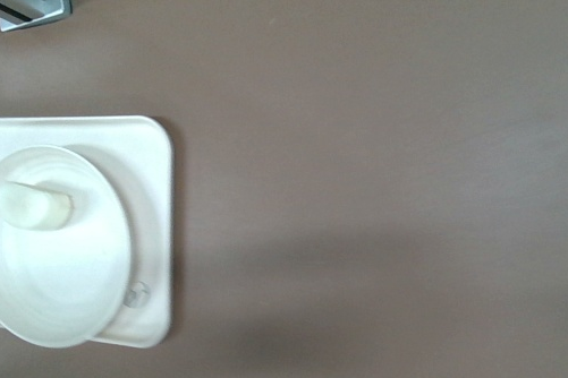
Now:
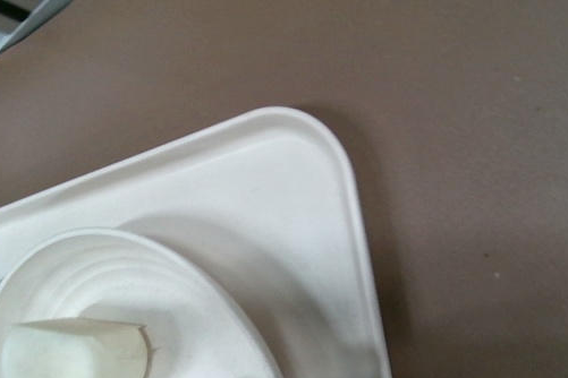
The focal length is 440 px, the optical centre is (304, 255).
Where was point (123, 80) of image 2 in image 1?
[79, 75]
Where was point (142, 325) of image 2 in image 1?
[70, 195]
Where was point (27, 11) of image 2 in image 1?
[30, 19]
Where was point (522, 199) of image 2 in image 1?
[226, 177]
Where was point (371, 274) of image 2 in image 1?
[171, 192]
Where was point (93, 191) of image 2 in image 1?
[54, 125]
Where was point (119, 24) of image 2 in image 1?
[82, 46]
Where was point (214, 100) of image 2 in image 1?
[123, 101]
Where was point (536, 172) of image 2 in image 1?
[232, 168]
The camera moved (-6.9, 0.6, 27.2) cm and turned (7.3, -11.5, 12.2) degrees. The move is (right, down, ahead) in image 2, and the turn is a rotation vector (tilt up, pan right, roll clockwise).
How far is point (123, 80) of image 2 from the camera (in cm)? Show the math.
In image 1: (79, 75)
Lens distortion: small
Without the rotation = (79, 75) rotated by (-7.3, 11.5, -12.2) degrees = (164, 185)
Disparity in y = 185 − 80 = 105 px
Pixels from centre = 185 − 255 = -70 px
Depth = (focal length × move down − pixels from centre × move ahead) / disparity = (440 × 0.6 − (-70) × 27.2) / 105 = (264 − (-1904)) / 105 = 2168 / 105 = 20.6 cm
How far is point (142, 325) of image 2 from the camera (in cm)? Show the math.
In image 1: (70, 195)
Lens distortion: small
Without the rotation = (70, 195) rotated by (-7.3, 11.5, -12.2) degrees = (173, 291)
Disparity in y = 291 − 325 = -34 px
Pixels from centre = 291 − 255 = 36 px
Depth = (focal length × move down − pixels from centre × move ahead) / disparity = (440 × 0.6 − 36 × 27.2) / (-34) = (264 − 979.2) / (-34) = -715.2 / (-34) = 21.0 cm
